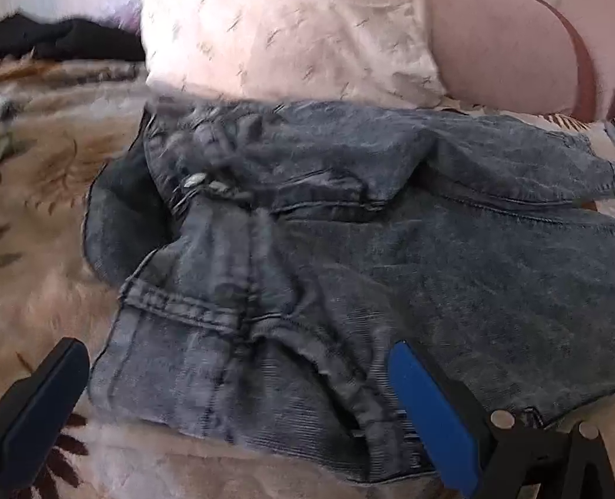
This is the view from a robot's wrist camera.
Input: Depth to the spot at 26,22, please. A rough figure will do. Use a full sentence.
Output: Along the camera's viewing axis, the spot at 26,22 is 15 inches out.
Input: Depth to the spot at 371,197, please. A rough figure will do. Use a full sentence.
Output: Along the camera's viewing axis, the spot at 371,197 is 9 inches out.
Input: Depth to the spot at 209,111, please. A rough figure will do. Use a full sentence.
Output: Along the camera's viewing axis, the spot at 209,111 is 10 inches out.
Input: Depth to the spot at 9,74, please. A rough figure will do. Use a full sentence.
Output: Along the camera's viewing axis, the spot at 9,74 is 13 inches out.
